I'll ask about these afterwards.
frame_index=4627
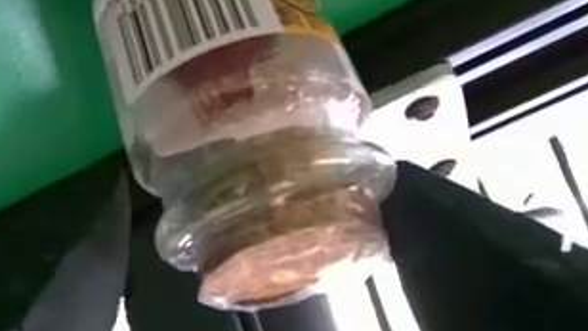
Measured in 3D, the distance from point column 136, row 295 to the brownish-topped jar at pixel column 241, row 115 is 3 inches.
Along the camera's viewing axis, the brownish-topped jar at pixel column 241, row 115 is 4 inches out.
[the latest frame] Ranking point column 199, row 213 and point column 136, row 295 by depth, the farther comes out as point column 136, row 295.
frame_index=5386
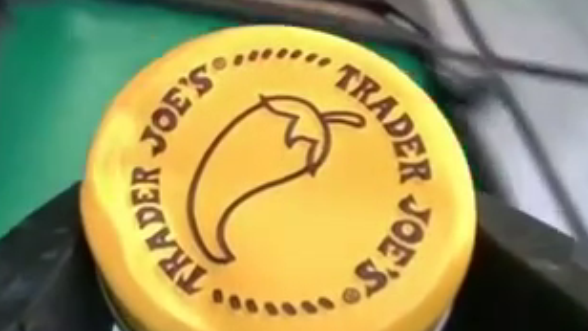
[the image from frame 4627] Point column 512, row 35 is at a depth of 6 inches.
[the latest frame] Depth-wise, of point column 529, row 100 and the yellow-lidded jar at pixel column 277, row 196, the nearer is the yellow-lidded jar at pixel column 277, row 196.
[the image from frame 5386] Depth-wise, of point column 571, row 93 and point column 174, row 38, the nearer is point column 174, row 38.
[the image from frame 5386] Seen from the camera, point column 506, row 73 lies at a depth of 91 inches.
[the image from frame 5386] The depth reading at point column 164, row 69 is 3 inches.
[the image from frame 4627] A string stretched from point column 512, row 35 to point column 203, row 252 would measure 4 inches.
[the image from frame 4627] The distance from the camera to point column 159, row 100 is 4 inches.
